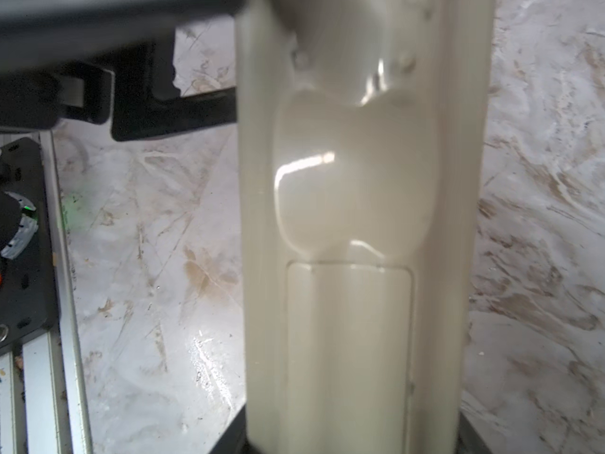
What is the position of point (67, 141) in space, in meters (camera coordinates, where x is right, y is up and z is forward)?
(-0.239, 0.082, 0.373)

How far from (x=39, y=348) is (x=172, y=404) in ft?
0.404

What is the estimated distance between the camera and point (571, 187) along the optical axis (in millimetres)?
233

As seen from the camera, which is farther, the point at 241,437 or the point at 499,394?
the point at 499,394

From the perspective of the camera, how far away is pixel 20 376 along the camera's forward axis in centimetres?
28.2

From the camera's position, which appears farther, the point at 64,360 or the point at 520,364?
the point at 64,360

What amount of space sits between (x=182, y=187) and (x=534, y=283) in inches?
12.10

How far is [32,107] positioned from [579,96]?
37.9cm

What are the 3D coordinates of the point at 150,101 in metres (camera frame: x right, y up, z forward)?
(-0.050, 0.040, 0.118)

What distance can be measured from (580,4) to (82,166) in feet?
1.782

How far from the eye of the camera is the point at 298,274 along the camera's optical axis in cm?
6.2

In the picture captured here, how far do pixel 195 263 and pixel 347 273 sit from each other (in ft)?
0.795

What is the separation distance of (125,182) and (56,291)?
0.340 ft

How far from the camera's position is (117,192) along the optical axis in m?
0.331

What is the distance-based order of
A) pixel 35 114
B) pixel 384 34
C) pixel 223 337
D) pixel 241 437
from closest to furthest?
1. pixel 384 34
2. pixel 241 437
3. pixel 35 114
4. pixel 223 337

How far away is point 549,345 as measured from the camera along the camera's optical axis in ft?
0.641

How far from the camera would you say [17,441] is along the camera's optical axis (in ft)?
0.845

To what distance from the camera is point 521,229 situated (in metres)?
0.229

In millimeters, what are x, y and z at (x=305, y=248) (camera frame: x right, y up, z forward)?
(1, -4, 61)

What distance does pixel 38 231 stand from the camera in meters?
0.320

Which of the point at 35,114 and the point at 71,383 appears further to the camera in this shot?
the point at 71,383

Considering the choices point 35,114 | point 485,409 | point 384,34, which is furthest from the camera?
point 485,409

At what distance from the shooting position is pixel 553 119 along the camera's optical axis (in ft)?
0.854
